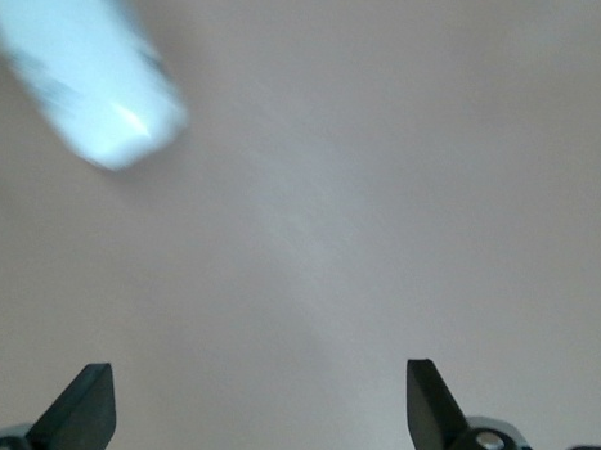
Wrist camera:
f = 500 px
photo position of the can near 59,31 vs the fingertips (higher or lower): higher
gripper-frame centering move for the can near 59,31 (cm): 12.3 to the left / 13.5 up
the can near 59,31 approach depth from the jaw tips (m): 0.140
